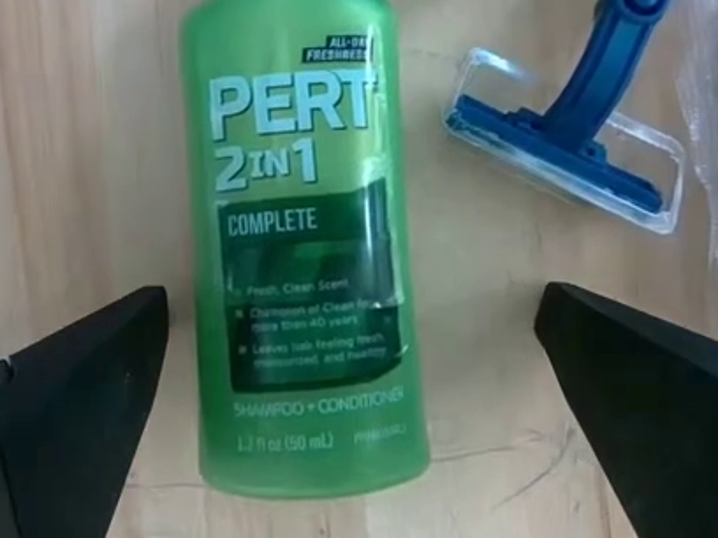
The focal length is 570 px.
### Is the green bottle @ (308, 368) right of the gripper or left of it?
left

